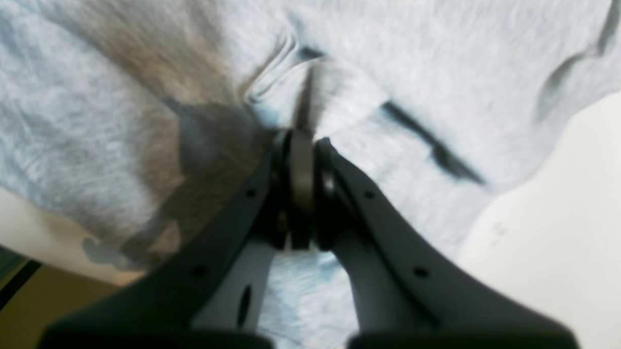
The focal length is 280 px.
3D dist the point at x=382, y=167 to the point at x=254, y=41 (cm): 7.6
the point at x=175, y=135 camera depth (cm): 12.0
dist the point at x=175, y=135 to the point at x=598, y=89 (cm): 19.8
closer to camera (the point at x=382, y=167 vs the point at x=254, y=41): point at x=254, y=41
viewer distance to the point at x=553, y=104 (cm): 12.7
